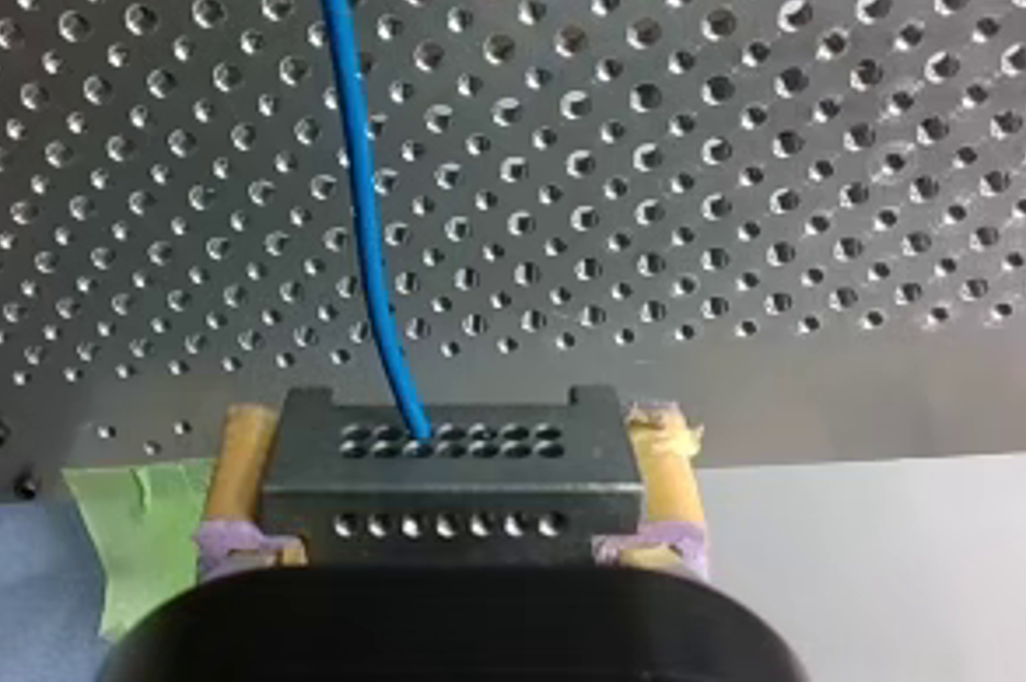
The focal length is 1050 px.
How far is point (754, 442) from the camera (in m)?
0.384
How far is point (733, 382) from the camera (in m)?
0.368
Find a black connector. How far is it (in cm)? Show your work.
Location: (439, 491)
Edges: (264, 473), (635, 473)
Span in pixels = 635 − 264 = 371 px
Physical span ≈ 3.8 cm
Depth = focal length × physical span ÷ span in pixels = 1050 × 3.8 ÷ 371 = 10.8 cm
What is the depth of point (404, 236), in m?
0.344
